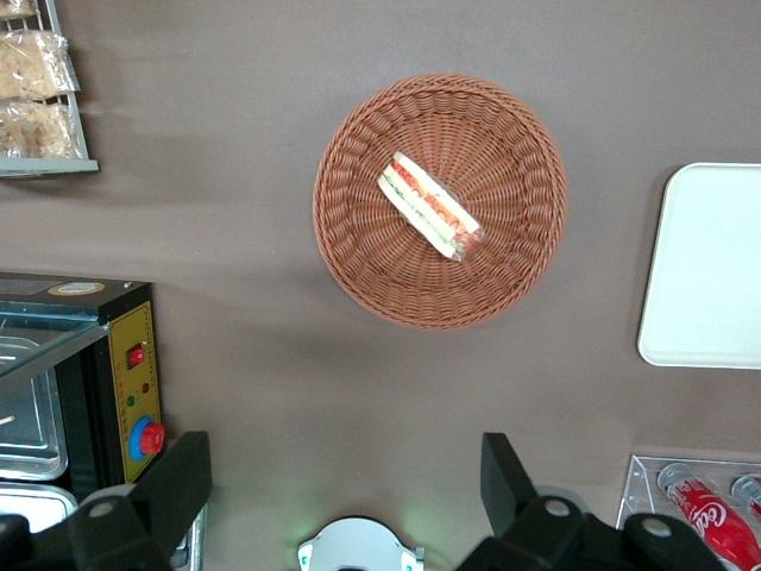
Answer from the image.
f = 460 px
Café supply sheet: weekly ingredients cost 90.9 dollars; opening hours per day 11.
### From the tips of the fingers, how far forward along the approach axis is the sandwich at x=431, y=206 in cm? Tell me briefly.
Approx. 35 centimeters.

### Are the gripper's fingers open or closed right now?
The gripper is open, with its two black fingers wide apart.

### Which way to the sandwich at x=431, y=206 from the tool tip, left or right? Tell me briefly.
It's right for the sandwich at x=431, y=206.

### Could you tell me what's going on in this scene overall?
A robot's gripper is looking down on a grey surface with a round wicker basket holding a wrapped sandwich. Around it are a plain white tray, a clear bin with red drinks, a black and yellow appliance, and a rack of clear-bagged food. Nothing appears to be held by the gripper.

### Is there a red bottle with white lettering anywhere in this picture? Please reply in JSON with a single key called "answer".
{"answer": "yes"}

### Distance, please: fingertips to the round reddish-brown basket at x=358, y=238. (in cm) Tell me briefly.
Something like 45 centimeters.

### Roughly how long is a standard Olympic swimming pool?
50 metres

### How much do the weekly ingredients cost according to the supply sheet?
90.9 dollars

